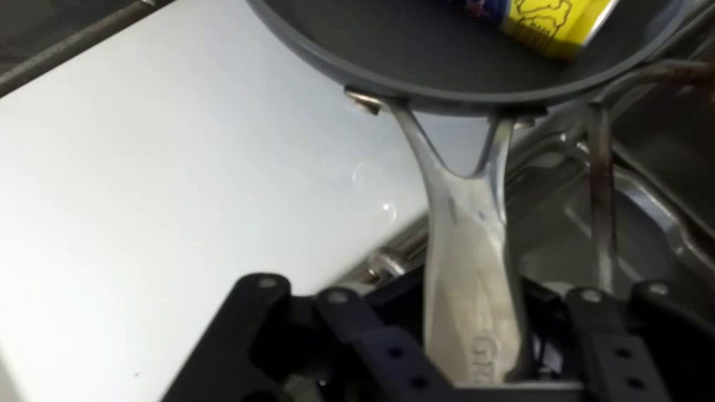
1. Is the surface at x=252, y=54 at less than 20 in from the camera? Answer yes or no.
yes
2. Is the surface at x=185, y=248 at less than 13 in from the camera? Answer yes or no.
yes
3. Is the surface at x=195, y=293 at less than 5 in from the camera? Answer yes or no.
no
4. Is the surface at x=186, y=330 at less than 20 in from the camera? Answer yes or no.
yes
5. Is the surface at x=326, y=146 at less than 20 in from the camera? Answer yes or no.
yes
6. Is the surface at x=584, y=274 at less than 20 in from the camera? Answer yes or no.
yes
